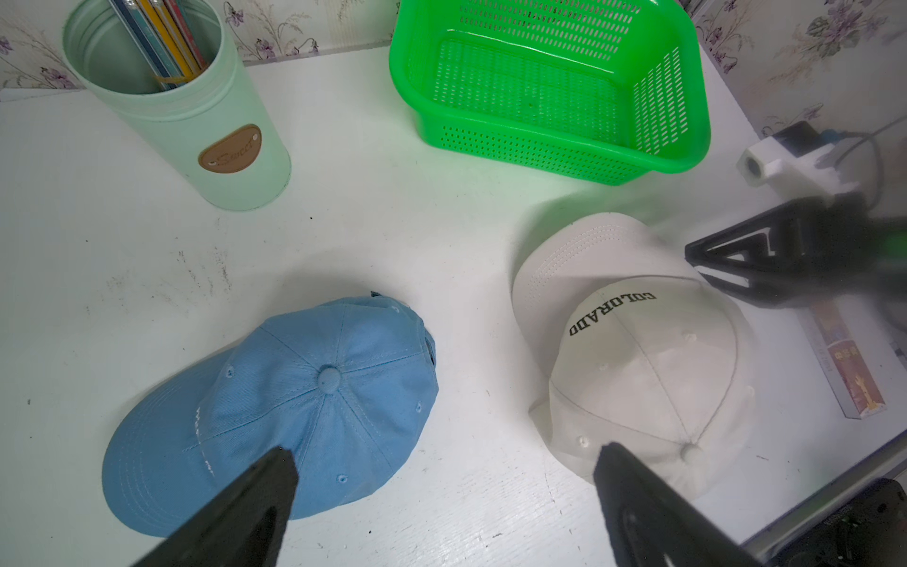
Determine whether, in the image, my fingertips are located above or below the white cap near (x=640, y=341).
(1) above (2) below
(2)
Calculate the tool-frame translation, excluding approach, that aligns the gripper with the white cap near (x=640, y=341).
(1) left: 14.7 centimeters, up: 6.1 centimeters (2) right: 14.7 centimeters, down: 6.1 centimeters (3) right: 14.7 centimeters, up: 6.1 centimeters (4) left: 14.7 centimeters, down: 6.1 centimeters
(2)
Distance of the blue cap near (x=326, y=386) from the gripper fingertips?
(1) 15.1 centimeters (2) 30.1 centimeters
(1)
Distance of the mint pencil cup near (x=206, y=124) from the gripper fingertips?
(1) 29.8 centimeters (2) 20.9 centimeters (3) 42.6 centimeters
(1)
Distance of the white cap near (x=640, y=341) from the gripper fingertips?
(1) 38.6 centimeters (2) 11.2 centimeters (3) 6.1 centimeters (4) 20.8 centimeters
(4)
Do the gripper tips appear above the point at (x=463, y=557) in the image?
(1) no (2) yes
(2)
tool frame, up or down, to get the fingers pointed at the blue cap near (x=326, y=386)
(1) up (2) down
(2)
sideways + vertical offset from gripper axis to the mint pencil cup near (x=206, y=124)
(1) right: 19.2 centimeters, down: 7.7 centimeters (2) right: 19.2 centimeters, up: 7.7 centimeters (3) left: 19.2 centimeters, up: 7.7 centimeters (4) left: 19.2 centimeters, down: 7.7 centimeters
(3)
